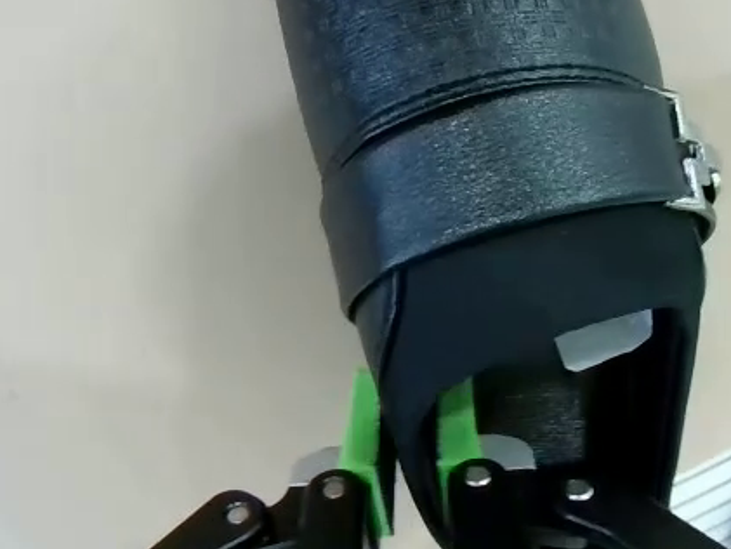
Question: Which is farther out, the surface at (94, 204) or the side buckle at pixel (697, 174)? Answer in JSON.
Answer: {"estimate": "surface at (94, 204)"}

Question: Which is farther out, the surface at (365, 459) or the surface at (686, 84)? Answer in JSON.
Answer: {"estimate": "surface at (686, 84)"}

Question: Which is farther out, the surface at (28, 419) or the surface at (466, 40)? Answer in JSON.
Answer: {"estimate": "surface at (28, 419)"}

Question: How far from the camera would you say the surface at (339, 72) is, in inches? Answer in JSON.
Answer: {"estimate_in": 4.3}

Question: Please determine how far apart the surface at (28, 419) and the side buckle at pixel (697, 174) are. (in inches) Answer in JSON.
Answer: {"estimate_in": 9.1}

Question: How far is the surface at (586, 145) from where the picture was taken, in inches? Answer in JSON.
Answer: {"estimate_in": 3.8}

